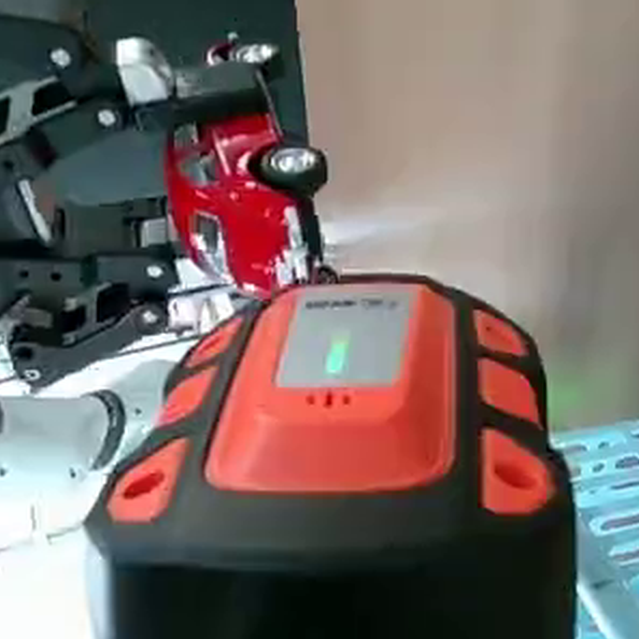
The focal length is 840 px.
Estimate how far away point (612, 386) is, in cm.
61.6
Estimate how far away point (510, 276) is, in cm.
75.0
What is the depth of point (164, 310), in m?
0.339
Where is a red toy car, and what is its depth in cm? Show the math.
Pixel: (244, 181)
Opposite edges: (173, 216), (325, 178)
Size in the image = √((325 − 173)² + (216 − 178)²) = 157 px
Real size ≈ 5.7 cm
Distance from the camera = focal length × real size / size in the image = 840 × 5.7 / 157 = 30.5 cm
